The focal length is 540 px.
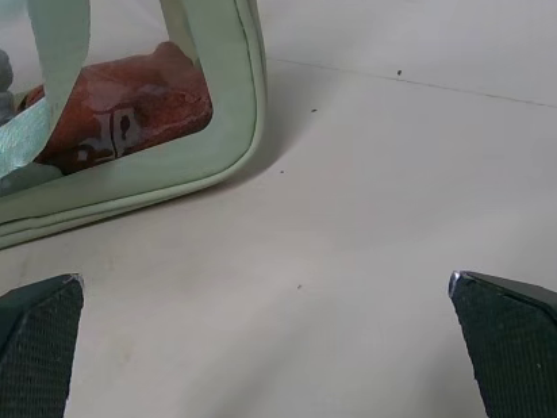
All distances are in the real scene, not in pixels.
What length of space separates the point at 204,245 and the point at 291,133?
0.228ft

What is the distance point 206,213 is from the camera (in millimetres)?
211

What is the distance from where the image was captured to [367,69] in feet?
0.88

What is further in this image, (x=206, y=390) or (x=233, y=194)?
(x=233, y=194)

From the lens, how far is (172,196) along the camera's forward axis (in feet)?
0.72

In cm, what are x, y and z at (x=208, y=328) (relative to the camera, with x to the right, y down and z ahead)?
(-2.3, 3.9, 17.3)

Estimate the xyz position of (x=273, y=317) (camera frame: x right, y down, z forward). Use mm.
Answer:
(-2, 35, 173)

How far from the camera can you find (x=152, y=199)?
0.22 m

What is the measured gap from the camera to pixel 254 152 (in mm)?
223

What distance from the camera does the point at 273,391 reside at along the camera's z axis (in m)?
0.15

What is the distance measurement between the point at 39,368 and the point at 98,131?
163 millimetres

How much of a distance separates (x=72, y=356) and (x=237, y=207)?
0.13m

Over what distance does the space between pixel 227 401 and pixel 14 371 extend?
0.318ft

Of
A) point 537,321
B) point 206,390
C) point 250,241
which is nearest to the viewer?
point 537,321

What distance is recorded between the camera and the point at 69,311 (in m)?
0.09

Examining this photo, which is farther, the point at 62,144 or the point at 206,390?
the point at 62,144

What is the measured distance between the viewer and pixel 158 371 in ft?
0.53

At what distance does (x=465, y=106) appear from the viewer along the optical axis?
240mm

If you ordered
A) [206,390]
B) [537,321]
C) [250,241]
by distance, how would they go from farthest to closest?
1. [250,241]
2. [206,390]
3. [537,321]

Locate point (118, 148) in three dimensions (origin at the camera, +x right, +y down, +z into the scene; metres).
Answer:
(-0.068, -0.026, 0.221)

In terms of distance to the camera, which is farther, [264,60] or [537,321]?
[264,60]

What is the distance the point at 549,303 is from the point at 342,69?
20.7cm

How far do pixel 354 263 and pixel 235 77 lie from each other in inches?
3.36
